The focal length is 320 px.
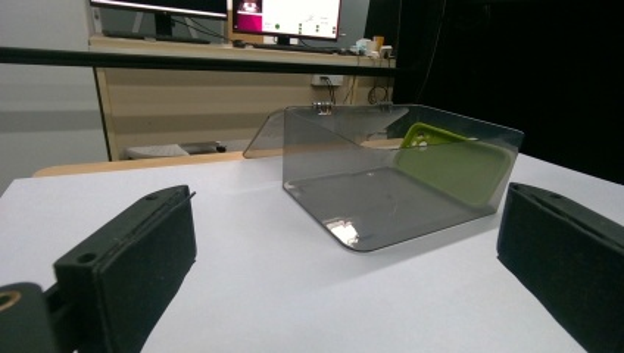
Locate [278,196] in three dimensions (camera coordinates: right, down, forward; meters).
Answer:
(-0.038, 0.024, 0.374)

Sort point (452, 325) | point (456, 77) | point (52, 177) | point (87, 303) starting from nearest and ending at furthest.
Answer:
1. point (87, 303)
2. point (452, 325)
3. point (52, 177)
4. point (456, 77)

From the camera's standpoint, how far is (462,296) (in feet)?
0.795

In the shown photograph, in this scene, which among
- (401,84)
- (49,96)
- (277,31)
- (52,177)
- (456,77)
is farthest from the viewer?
(277,31)

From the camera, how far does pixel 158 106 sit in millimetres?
1319

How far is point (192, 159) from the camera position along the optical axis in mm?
520

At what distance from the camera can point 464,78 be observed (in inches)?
57.75

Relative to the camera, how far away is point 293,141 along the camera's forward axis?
0.347 metres

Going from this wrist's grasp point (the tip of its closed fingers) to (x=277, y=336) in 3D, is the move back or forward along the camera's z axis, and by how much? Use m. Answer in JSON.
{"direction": "forward", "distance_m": 0.083}

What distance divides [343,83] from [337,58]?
0.424 ft

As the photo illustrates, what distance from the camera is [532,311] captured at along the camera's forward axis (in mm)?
233

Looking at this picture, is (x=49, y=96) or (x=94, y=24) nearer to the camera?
(x=49, y=96)

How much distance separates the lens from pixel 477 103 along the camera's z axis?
4.637 ft

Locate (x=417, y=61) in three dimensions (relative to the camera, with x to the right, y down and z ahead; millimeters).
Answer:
(499, -541, 1494)

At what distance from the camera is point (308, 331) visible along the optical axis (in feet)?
0.657

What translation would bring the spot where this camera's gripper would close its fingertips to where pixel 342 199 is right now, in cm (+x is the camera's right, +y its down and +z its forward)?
(1.6, 1.4, 16.4)

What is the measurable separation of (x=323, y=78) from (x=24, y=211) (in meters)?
1.438

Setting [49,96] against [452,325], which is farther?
[49,96]

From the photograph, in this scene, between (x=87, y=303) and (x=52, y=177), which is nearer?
(x=87, y=303)

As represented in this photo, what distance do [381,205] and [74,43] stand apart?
1.278 meters

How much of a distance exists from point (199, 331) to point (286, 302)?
0.193 feet

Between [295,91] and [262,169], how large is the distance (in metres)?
1.206

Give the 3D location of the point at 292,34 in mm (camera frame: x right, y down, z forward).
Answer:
(-106, -789, 1774)

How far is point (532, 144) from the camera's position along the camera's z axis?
3.985ft

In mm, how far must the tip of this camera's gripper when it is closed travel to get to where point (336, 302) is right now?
141

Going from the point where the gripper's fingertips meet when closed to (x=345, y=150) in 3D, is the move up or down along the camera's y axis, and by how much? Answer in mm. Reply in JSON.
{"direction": "up", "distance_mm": 27}

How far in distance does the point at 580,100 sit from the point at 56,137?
1.853 m
